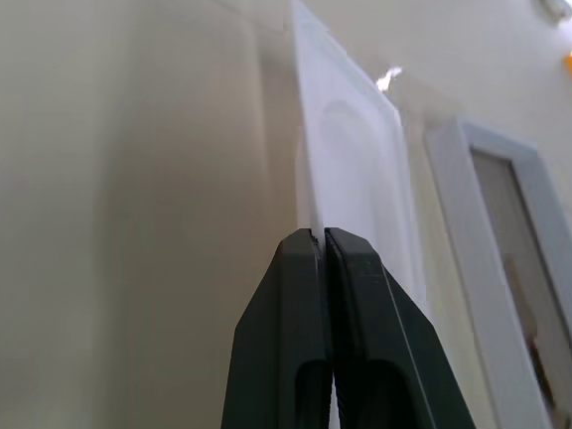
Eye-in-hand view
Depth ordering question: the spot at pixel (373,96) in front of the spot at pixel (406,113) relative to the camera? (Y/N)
Y
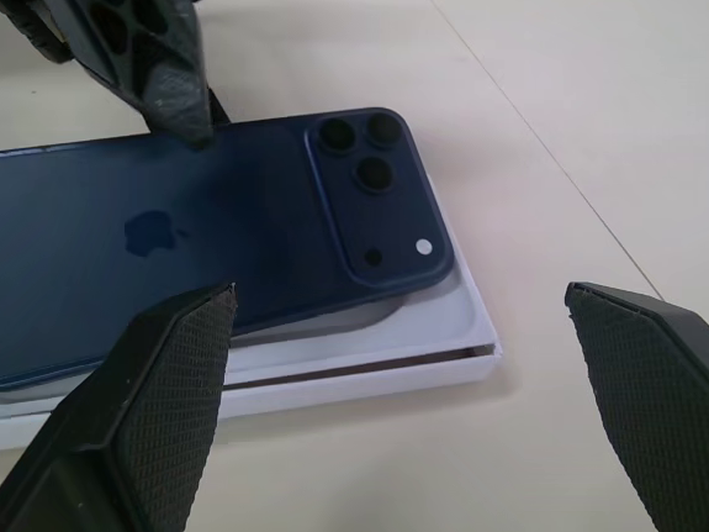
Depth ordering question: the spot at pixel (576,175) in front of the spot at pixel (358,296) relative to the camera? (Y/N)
N
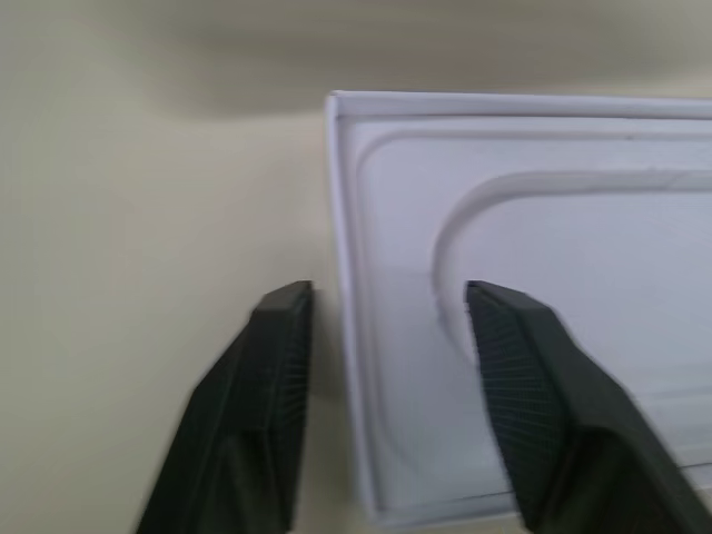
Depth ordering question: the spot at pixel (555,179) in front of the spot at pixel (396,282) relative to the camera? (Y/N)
N
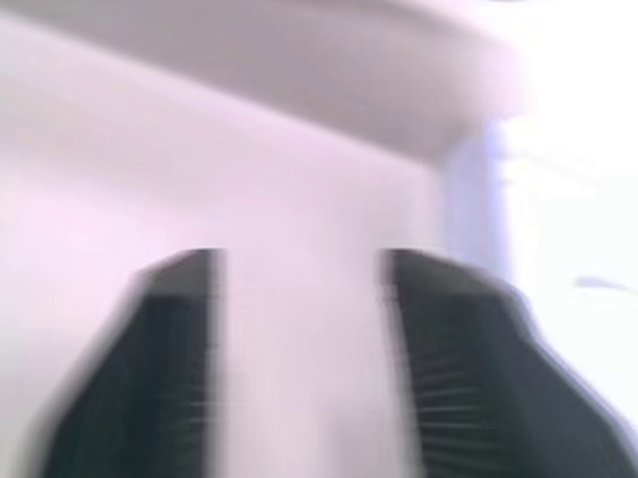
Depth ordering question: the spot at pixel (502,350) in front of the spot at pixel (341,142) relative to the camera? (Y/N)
Y
